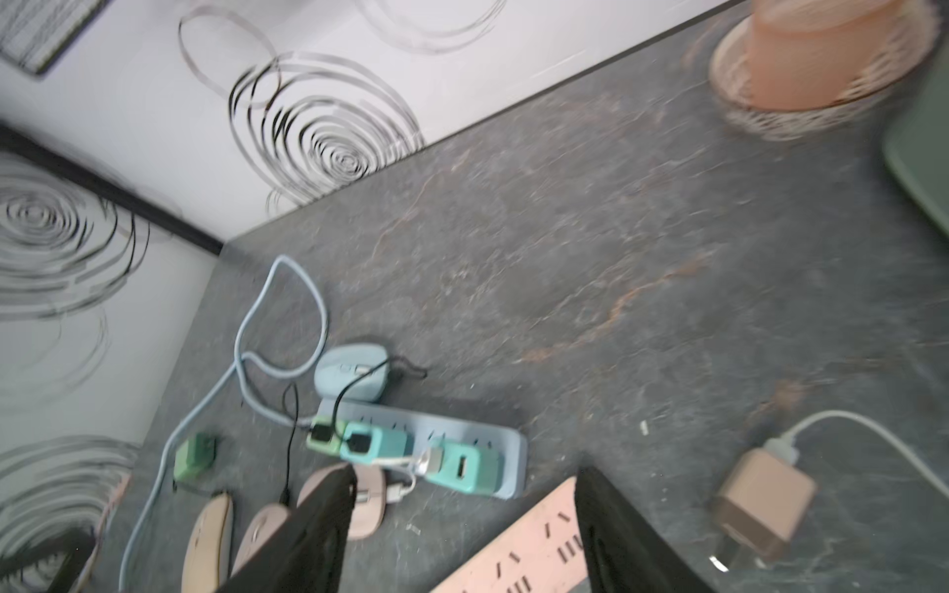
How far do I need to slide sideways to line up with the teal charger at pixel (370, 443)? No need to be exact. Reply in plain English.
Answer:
About 7 cm to the left, I think.
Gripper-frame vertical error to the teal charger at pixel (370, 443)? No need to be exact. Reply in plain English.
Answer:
Go 12 cm down.
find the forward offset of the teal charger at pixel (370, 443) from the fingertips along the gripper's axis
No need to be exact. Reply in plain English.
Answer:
Close to 12 cm.
